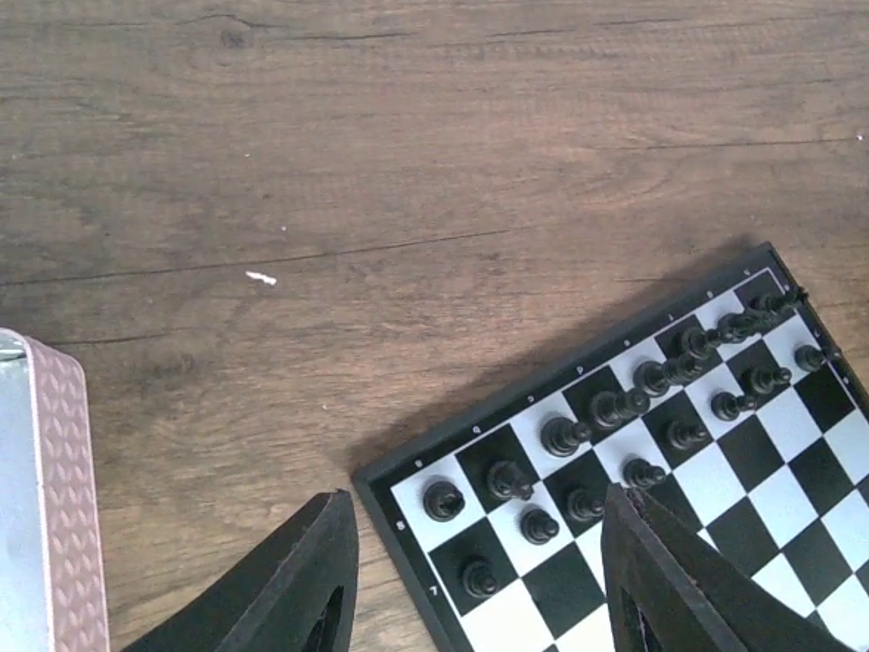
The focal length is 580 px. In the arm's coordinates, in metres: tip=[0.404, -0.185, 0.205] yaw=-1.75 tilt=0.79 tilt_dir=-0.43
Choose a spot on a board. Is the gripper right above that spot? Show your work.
Board: at (801, 489)
Spot straight below the gripper: (386, 512)
Gap right in the picture ≈ 0.222 m
Gap up in the picture ≈ 0.009 m
Picture right, in the arm's axes = (cos(yaw), sin(yaw)) = (cos(-1.75), sin(-1.75)) = (-0.178, -0.984)
Picture up, in the arm's axes = (-sin(yaw), cos(yaw)) = (0.984, -0.178)
Move = gap right * picture right + gap up * picture up = 0.222 * (-0.178, -0.984) + 0.009 * (0.984, -0.178) = (-0.031, -0.220) m
Goal = tip + move = (0.404, -0.185) + (-0.031, -0.220) = (0.373, -0.405) m
Distance to move = sqrt((-0.031)^2 + (-0.220)^2) = 0.222 m
Lined up (within 0.02 m)? 0.222 >= 0.02, so no
